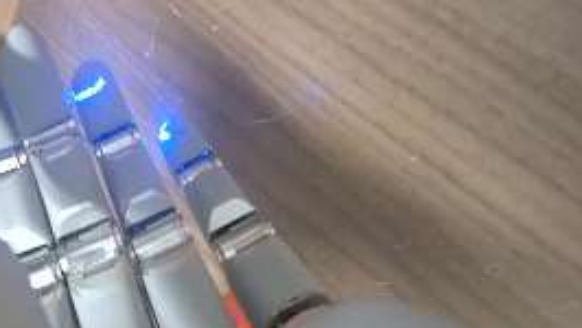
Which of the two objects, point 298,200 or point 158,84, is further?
point 158,84

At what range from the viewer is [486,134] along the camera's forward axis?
173mm

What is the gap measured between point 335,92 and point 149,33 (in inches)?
3.87

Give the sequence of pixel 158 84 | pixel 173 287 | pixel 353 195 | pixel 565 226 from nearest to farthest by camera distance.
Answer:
pixel 173 287 < pixel 565 226 < pixel 353 195 < pixel 158 84

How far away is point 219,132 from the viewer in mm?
227

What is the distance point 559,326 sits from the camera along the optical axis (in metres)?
0.170

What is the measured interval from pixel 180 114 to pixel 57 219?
0.453 ft

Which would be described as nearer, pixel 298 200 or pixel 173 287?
pixel 173 287

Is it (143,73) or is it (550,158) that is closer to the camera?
(550,158)

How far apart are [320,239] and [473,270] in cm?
5.2

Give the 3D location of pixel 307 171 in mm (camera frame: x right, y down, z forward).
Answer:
(5, 3, 206)

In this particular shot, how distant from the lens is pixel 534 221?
0.170 metres

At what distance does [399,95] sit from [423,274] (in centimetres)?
5.6

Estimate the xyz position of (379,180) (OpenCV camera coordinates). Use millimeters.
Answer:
(28, 6, 192)

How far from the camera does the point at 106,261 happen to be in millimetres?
101

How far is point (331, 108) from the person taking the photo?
0.197 m

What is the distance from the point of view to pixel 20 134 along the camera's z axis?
4.46 inches

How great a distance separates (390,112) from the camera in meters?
0.187

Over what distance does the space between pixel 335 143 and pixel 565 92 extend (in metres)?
0.063

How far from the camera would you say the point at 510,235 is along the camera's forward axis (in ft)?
0.569

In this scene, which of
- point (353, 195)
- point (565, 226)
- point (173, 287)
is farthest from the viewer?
point (353, 195)

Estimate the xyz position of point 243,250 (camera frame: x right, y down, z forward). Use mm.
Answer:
(-11, 18, 114)
